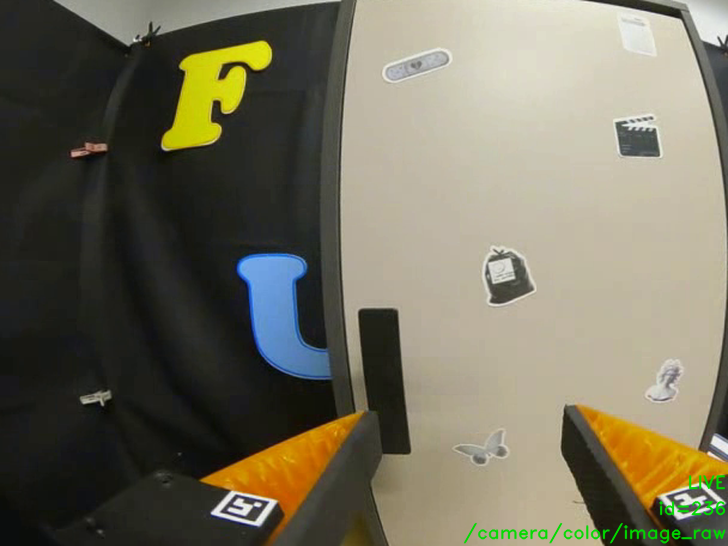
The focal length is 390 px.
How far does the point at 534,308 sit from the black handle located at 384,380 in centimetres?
13cm
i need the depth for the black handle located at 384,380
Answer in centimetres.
29cm
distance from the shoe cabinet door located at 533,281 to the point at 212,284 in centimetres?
73cm
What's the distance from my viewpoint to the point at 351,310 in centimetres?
29cm
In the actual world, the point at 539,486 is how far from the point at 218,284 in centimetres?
74cm
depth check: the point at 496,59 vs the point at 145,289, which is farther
the point at 145,289
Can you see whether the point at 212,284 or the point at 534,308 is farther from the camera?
the point at 212,284
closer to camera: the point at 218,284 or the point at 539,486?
the point at 539,486
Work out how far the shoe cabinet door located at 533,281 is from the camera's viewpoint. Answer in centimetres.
26cm
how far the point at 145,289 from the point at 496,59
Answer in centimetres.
90cm
